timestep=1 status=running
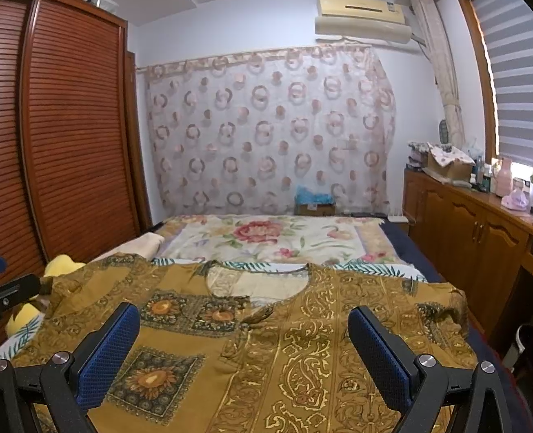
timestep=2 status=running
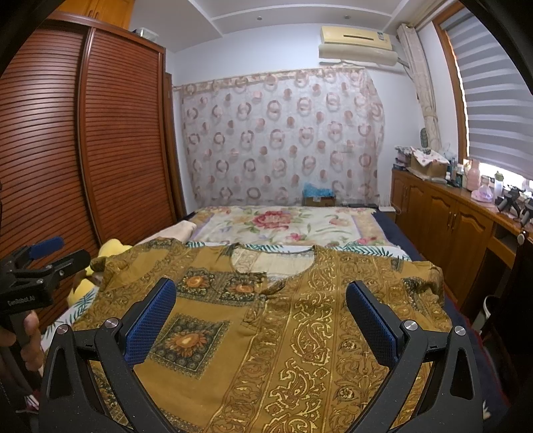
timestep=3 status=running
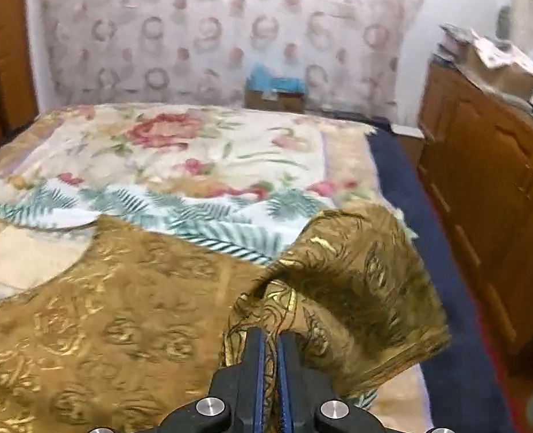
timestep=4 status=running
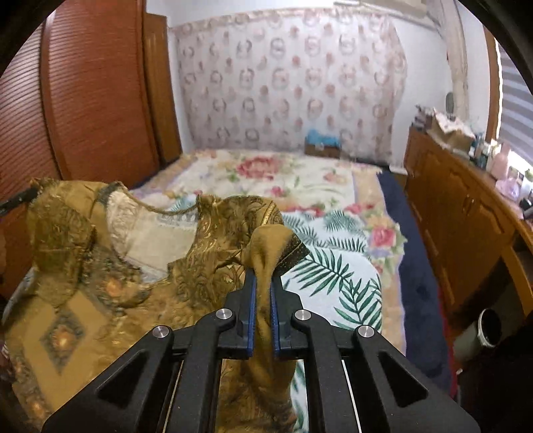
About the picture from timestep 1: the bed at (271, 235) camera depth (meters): 1.3
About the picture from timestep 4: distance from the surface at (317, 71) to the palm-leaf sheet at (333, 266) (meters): 1.9
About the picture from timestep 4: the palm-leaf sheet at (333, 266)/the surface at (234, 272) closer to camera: surface at (234, 272)
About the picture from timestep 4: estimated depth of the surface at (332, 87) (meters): 1.5
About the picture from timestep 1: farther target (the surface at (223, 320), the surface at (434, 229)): surface at (434, 229)
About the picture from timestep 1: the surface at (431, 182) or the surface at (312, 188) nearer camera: surface at (431, 182)
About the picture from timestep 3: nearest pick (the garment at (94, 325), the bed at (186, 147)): garment
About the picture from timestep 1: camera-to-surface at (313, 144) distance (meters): 2.1
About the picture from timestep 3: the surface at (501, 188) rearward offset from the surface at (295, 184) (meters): 0.2
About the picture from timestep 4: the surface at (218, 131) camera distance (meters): 2.0
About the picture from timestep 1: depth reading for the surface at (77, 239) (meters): 0.9
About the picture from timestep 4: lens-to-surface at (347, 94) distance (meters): 1.5
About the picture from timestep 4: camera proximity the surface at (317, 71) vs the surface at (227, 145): surface at (317, 71)
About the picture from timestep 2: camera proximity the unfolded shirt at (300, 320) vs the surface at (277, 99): unfolded shirt at (300, 320)
